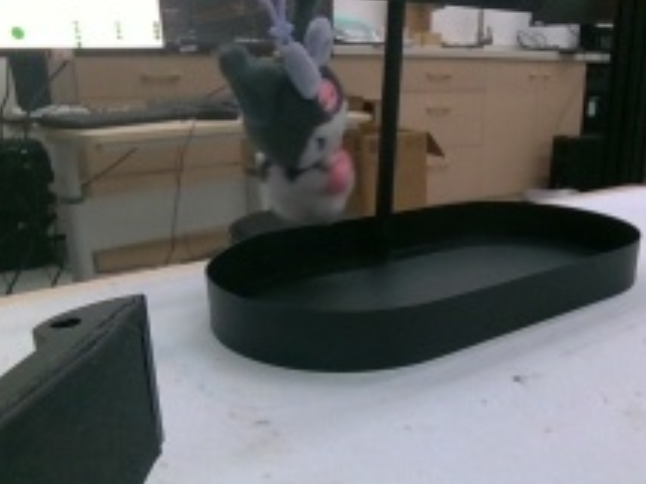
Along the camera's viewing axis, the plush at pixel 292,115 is 15 inches out.
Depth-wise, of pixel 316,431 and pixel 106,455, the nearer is pixel 106,455.
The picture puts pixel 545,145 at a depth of 136 inches.
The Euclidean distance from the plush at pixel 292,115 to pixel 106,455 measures 12 inches.
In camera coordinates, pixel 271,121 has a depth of 15 inches.
